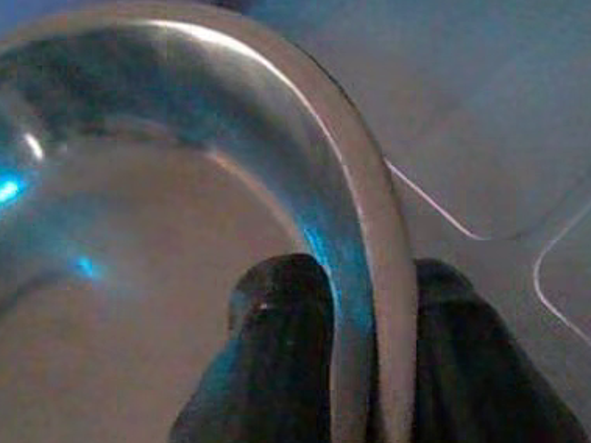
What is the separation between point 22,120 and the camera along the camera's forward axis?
0.163 m

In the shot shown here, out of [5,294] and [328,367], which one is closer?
[328,367]

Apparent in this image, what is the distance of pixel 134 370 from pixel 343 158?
73 millimetres

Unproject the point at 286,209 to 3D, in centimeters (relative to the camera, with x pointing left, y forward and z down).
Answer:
(0.2, 12.6, -0.2)

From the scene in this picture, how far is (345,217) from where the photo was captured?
0.093 metres

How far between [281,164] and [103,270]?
0.060 metres

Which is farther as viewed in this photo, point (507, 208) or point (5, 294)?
point (5, 294)

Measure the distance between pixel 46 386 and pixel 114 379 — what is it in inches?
0.76

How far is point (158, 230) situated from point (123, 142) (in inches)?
0.96

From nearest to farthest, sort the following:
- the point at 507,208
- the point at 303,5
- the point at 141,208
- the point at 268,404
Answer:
the point at 268,404 → the point at 507,208 → the point at 141,208 → the point at 303,5

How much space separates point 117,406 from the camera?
130 millimetres

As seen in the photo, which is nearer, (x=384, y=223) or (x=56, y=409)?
(x=384, y=223)

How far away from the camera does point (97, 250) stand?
15.8 cm

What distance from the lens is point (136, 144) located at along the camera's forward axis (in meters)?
0.155

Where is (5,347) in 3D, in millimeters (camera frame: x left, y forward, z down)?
(71, 156, 31)

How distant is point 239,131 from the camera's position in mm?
130

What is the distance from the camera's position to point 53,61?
150 mm

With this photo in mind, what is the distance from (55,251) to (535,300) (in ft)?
0.386

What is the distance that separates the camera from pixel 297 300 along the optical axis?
0.077m

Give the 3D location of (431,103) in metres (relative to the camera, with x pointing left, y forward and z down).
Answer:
(-0.033, 0.151, -0.028)

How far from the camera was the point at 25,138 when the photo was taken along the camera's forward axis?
165 mm

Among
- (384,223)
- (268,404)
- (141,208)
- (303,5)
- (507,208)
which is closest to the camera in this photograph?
(268,404)
